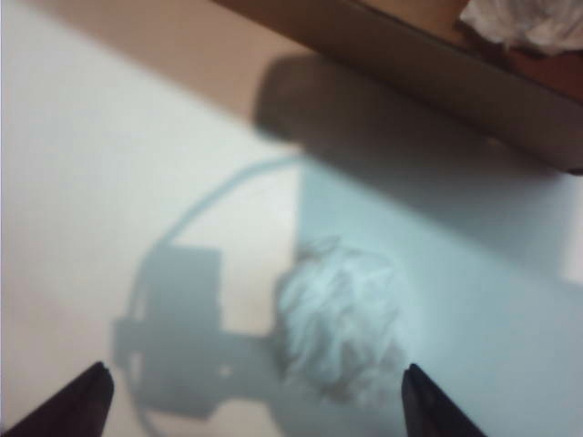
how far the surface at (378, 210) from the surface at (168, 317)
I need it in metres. around 0.087 metres
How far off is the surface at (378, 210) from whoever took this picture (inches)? around 5.3 inches
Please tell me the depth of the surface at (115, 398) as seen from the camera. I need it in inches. around 6.4 inches
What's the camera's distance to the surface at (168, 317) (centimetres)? around 15.6 centimetres
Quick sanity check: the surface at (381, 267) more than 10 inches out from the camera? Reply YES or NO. NO
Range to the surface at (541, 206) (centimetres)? around 12.4 centimetres
